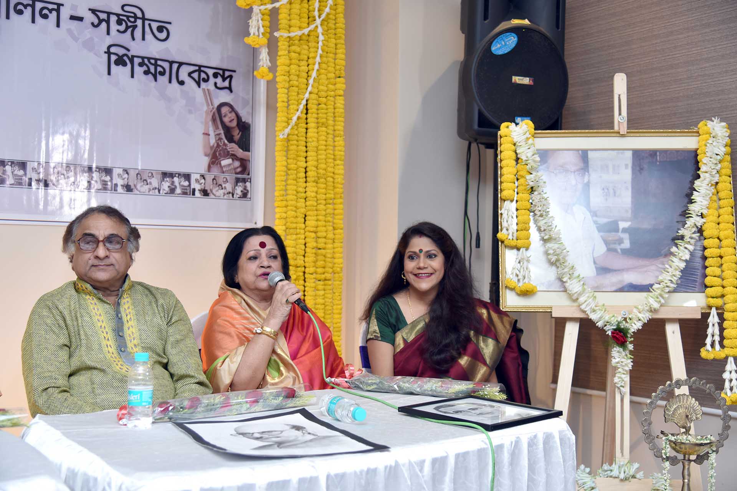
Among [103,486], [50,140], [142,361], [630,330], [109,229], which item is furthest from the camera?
[50,140]

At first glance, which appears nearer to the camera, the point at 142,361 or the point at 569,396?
the point at 142,361

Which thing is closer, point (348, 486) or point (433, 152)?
point (348, 486)

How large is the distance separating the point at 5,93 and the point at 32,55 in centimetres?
23

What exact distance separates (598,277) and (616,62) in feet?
4.10

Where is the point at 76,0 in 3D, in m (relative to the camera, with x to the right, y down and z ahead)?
(-1.49, -1.25, 3.38)

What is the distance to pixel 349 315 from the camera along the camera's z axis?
13.2ft

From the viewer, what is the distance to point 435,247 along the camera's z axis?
283 centimetres

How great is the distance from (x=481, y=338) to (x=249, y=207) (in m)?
1.69

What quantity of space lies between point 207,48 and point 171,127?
0.50 metres

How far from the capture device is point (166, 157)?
3.60m

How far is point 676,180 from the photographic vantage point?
108 inches

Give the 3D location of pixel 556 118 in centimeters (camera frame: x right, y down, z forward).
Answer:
(90, -61, 317)

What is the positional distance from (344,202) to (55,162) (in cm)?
163

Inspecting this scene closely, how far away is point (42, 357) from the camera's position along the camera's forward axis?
203cm

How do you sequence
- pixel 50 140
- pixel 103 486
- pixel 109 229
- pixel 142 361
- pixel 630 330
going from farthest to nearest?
pixel 50 140, pixel 630 330, pixel 109 229, pixel 142 361, pixel 103 486

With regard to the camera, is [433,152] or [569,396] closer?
[569,396]

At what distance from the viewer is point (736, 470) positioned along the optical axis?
109 inches

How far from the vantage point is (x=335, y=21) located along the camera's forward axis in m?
3.55

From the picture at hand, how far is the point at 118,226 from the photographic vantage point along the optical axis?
229 cm

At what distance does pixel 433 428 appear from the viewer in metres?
1.48

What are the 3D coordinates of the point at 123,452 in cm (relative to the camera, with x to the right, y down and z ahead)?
(-46, 39, 123)

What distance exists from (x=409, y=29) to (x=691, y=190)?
1.72 metres
